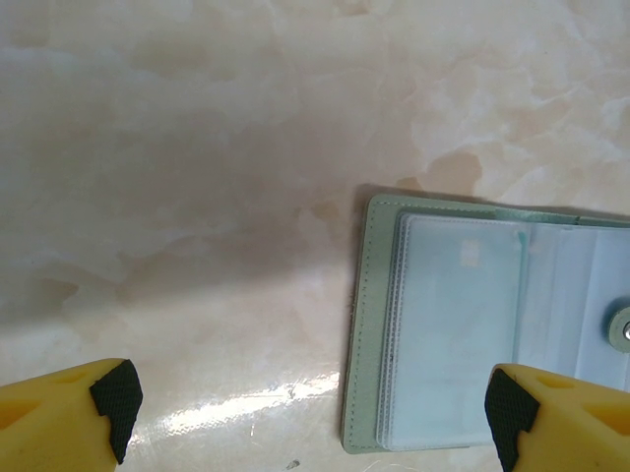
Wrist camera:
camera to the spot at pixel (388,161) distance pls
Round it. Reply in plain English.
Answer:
I'd say 15 centimeters.
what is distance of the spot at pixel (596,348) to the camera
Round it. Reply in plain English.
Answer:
The spot at pixel (596,348) sits about 18 centimeters away.
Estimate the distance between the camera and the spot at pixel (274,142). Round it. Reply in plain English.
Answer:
The camera is 14 centimeters from the spot at pixel (274,142).
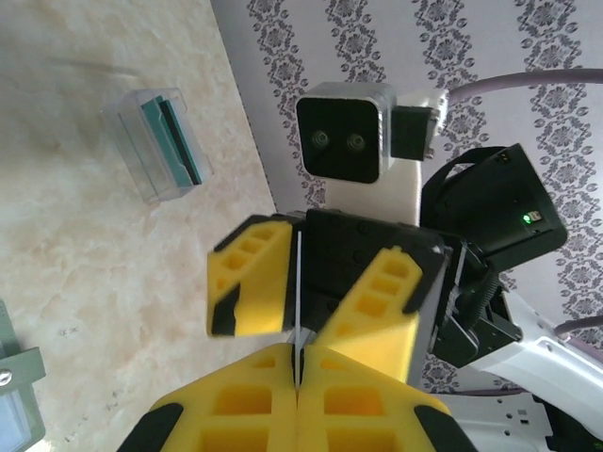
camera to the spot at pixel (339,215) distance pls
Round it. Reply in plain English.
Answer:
I'd say 19 centimeters.
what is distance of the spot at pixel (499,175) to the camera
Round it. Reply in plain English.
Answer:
The spot at pixel (499,175) sits about 22 centimeters away.
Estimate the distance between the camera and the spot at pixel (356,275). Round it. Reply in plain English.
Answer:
The camera is 19 centimeters from the spot at pixel (356,275).
